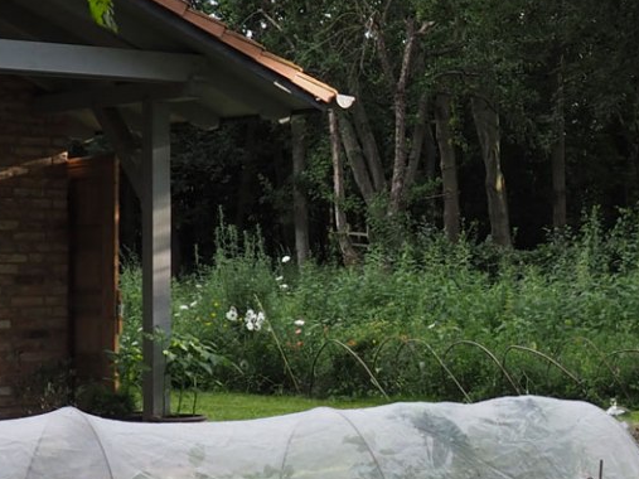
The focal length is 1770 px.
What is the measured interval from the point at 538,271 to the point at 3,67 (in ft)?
33.8

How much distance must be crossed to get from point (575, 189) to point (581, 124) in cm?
249

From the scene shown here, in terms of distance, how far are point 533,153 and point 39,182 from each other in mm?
27945

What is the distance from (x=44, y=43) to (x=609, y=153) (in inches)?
1225

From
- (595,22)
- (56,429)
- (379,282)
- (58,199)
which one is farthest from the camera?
(595,22)

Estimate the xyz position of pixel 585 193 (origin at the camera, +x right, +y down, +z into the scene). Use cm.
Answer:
(608, -107, 4049)

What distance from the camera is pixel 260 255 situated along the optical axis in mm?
22351

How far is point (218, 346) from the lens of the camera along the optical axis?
20377 millimetres

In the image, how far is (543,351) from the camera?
16.6 m

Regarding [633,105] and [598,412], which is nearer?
[598,412]

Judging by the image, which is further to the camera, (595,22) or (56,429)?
(595,22)

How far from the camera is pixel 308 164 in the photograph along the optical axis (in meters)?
38.4

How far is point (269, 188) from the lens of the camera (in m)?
36.9

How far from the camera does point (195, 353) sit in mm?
12781

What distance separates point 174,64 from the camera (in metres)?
12.1

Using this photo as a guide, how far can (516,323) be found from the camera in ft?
56.8

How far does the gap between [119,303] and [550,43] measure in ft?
56.7

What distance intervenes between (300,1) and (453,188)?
5130 mm

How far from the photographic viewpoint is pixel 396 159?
3019 cm

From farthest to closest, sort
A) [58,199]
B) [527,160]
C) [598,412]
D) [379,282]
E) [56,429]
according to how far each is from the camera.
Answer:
1. [527,160]
2. [379,282]
3. [58,199]
4. [598,412]
5. [56,429]

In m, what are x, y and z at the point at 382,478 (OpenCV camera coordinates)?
(0.28, 1.06, 7.95)

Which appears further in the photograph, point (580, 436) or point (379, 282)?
point (379, 282)

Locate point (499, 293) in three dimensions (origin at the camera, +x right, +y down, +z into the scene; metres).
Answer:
(1.86, 0.55, 18.35)
